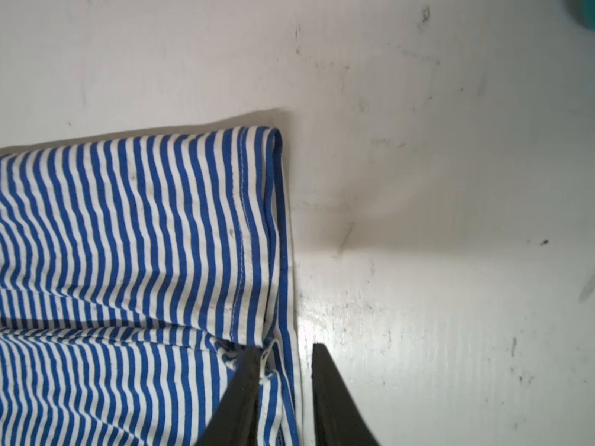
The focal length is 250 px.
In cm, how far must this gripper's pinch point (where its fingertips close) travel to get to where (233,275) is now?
6.1

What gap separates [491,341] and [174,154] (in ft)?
0.633

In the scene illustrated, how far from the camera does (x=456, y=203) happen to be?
0.128m

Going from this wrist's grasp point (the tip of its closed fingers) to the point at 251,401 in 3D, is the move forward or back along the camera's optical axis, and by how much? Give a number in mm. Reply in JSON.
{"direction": "back", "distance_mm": 25}

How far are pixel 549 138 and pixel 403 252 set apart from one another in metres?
0.080

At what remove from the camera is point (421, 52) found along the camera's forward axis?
0.392ft

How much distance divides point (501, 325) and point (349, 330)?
0.076 m

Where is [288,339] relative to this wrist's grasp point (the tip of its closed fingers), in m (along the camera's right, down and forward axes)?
(0.000, 0.016, 0.053)

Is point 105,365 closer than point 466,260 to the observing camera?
No

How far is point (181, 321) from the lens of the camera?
0.146 meters

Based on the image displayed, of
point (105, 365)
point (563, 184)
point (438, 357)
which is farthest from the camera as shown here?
point (105, 365)

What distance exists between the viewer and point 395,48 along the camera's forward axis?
0.120 meters

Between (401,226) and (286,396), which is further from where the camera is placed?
(286,396)

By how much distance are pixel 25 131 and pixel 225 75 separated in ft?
0.455

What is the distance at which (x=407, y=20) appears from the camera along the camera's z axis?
118 millimetres

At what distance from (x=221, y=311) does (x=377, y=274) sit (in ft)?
0.296

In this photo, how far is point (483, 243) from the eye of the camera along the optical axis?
0.426 feet

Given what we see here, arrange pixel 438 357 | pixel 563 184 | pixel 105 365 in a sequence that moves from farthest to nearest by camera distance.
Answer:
pixel 105 365, pixel 438 357, pixel 563 184

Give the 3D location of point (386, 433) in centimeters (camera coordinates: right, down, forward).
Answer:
(5.2, 11.7, 15.3)

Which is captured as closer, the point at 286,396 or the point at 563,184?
the point at 563,184

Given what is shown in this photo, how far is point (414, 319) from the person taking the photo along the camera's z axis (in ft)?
0.460

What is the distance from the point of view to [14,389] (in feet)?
0.593

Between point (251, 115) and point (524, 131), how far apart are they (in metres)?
0.131

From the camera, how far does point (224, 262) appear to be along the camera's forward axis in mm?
143

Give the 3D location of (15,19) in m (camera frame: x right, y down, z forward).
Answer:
(-0.170, -0.114, 0.139)

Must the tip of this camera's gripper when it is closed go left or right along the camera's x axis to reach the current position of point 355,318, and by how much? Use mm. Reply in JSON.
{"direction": "right", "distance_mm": 39}

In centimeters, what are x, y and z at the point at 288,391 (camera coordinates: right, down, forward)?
(-0.6, 9.6, 15.4)
